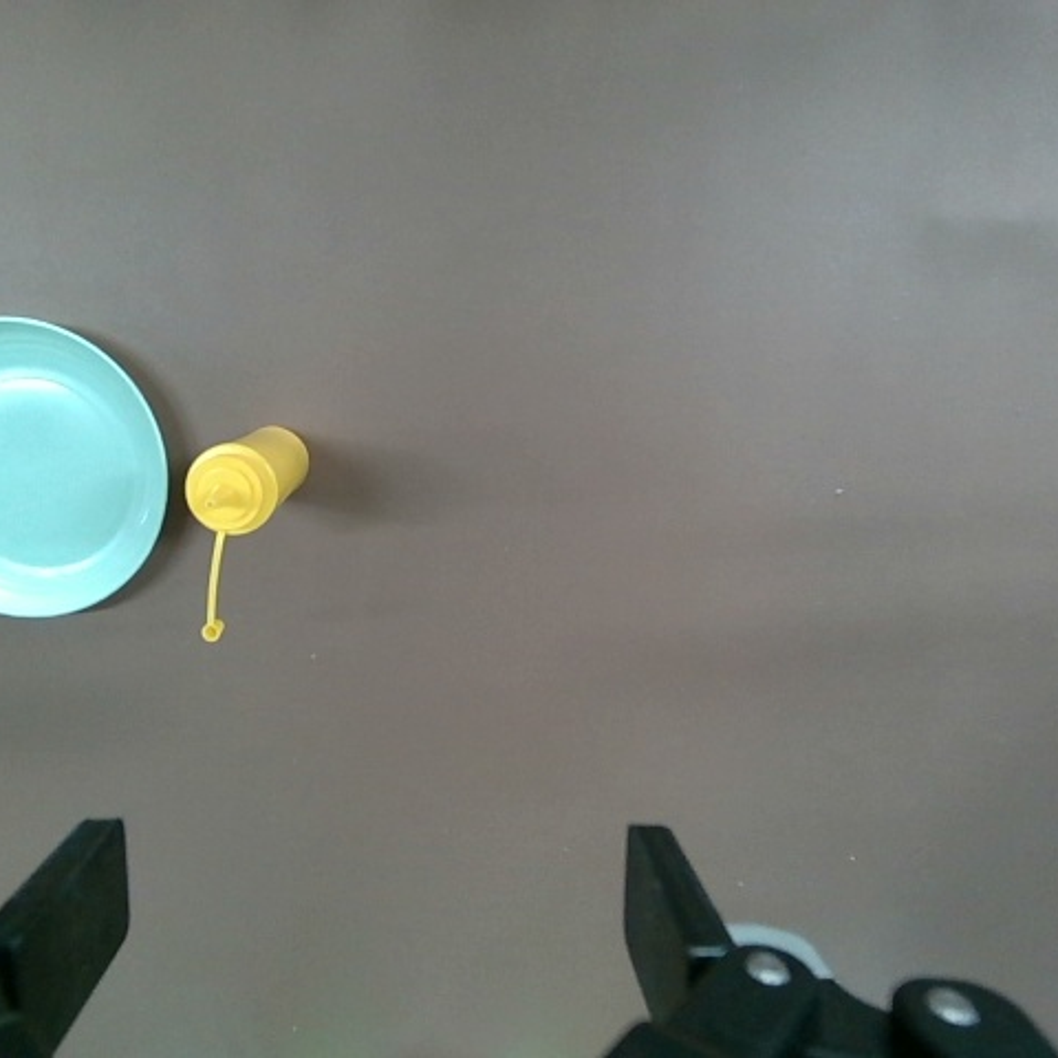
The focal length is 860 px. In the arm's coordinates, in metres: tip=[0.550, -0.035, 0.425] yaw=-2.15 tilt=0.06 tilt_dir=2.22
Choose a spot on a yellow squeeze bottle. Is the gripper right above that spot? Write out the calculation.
Yellow squeeze bottle: at (241, 479)
Going straight down, the gripper lands at: (430, 511)
Gap right in the picture ≈ -0.091 m
Gap up in the picture ≈ 0.039 m
Picture right, in the arm's axes = (cos(yaw), sin(yaw)) = (cos(-2.15), sin(-2.15)) = (-0.547, -0.837)
Picture up, in the arm's axes = (-sin(yaw), cos(yaw)) = (0.837, -0.547)
Move = gap right × picture right + gap up × picture up = -0.091 × (-0.547, -0.837) + 0.039 × (0.837, -0.547) = (0.082, 0.055) m
Target = tip + move = (0.550, -0.035) + (0.082, 0.055) = (0.632, 0.020) m
Length of the move = √(0.082² + 0.055²) = 0.099 m
Lined up (within 0.02 m)? 0.099 ≥ 0.02, so no
